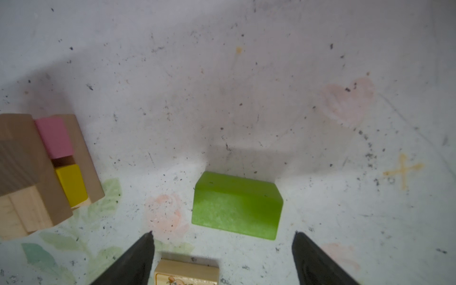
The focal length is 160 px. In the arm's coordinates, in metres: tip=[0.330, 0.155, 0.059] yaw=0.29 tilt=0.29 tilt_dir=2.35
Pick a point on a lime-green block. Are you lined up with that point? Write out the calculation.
Lime-green block: pixel (237, 204)
Spot straight below the gripper: (225, 223)
Gap right in the image ≈ 0.008 m
Gap up in the image ≈ 0.013 m
Image right, in the arm's axes = (cos(yaw), sin(yaw)) = (cos(0.29), sin(0.29)) = (0.958, 0.286)
Image up, in the arm's axes = (-sin(yaw), cos(yaw)) = (-0.286, 0.958)
Move = gap right × image right + gap up × image up = 0.008 × (0.958, 0.286) + 0.013 × (-0.286, 0.958) = (0.004, 0.015) m
Target = tip + move = (0.330, 0.155) + (0.004, 0.015) = (0.334, 0.170) m
Length of the move = √(0.004² + 0.015²) = 0.016 m
Lined up (within 0.02 m)? 0.016 < 0.02, so yes
